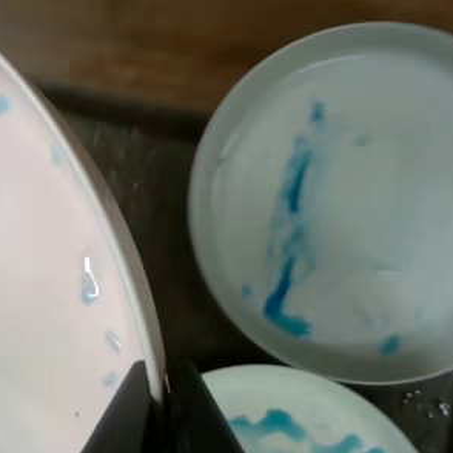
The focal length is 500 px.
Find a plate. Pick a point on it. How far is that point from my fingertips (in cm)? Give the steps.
Where the fingertips would meet: at (162, 383), depth ≈ 9.5 cm
Plate: at (378, 193), depth ≈ 27.1 cm
Ahead = object depth - fingertip depth = 27.1 - 9.5 = 17.6 cm
Right of the fingertips ≈ 11.7 cm
Down from the fingertips ≈ -3.8 cm
Straight-line distance = √(ahead² + right² + down²) = √(17.6² + 11.7² + (-3.8)²) = 21.5 cm
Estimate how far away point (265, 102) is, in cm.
27.3
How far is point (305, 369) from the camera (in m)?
0.270
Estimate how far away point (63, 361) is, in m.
0.124
